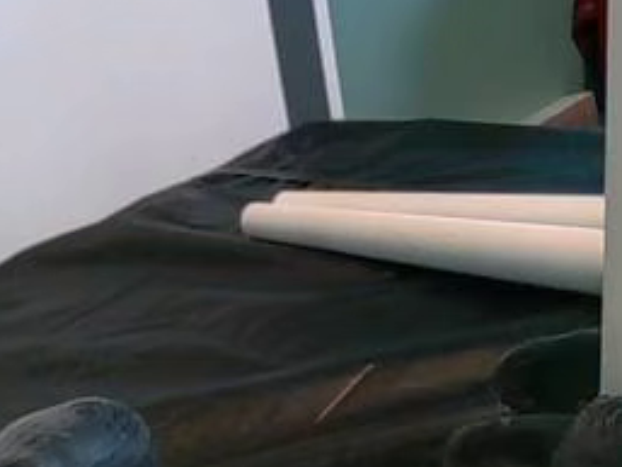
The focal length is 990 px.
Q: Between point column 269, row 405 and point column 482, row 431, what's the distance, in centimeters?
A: 21.5 cm
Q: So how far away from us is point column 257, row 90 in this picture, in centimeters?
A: 92.4 cm
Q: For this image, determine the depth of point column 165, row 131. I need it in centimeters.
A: 86.5 cm
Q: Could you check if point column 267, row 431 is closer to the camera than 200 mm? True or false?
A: false
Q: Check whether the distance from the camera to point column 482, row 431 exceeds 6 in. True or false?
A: true
